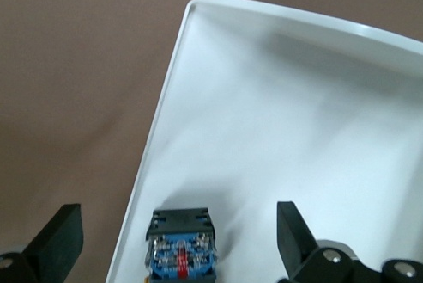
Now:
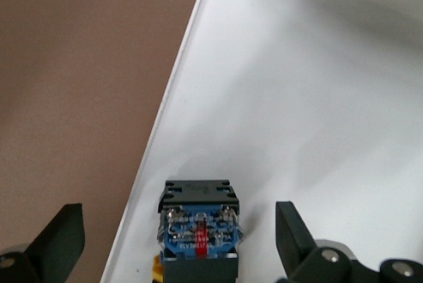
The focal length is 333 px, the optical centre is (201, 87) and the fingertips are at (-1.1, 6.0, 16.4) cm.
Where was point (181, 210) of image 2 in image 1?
[164, 239]
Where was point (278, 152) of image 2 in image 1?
[251, 181]
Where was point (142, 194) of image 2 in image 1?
[134, 220]
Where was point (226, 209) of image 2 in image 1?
[202, 236]
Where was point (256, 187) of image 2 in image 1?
[231, 213]
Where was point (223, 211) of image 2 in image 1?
[200, 238]
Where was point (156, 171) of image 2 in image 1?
[145, 201]
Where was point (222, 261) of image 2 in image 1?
[201, 281]
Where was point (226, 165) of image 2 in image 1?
[204, 195]
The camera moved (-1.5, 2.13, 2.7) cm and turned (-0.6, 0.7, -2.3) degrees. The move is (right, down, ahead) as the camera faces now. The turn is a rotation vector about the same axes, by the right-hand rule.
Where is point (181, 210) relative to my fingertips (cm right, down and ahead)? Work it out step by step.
Match in image 1: (164, 239)
Lens distortion: small
Without the rotation = (164, 239) rotated by (0.6, -0.7, 2.3) degrees = (154, 233)
Disparity in x = 154 - 181 = -27 px
Pixels from centre = 154 - 201 = -47 px
Depth = (focal length * move right - pixels from centre * move ahead) / disparity = (333 * (-1.5) - (-47) * 2.7) / (-27) = (-499.5 - (-126.9)) / (-27) = -372.6 / (-27) = 13.8 cm
Right of the camera = (x - centre x) * depth / focal length = (181 - 201) * 13.8 / 333 = -0.8 cm
Down from the camera = (y - centre y) * depth / focal length = (210 - 87) * 13.8 / 333 = 5.1 cm
Offset = (right, down, depth) - fingertips = (-0.8, 5.1, 13.8) - (-1.1, 6.0, 16.4) = (0.3, -0.9, -2.6) cm
Between the fingers? maybe
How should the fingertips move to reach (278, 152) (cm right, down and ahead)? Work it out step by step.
Match in image 1: (251, 181)
Lens distortion: small
Without the rotation = (251, 181) rotated by (0.6, -0.7, 2.3) degrees = (243, 179)
Disparity in x = 243 - 278 = -35 px
Pixels from centre = 243 - 201 = 42 px
Depth = (focal length * move right - pixels from centre * move ahead) / disparity = (333 * (-1.5) - 42 * 2.7) / (-35) = (-499.5 - 113.4) / (-35) = -612.9 / (-35) = 17.5 cm
Right of the camera = (x - centre x) * depth / focal length = (278 - 201) * 17.5 / 333 = 4.0 cm
Down from the camera = (y - centre y) * depth / focal length = (152 - 87) * 17.5 / 333 = 3.4 cm
Offset = (right, down, depth) - fingertips = (4.0, 3.4, 17.5) - (-1.1, 6.0, 16.4) = (5.1, -2.6, 1.1) cm
Between the fingers? no
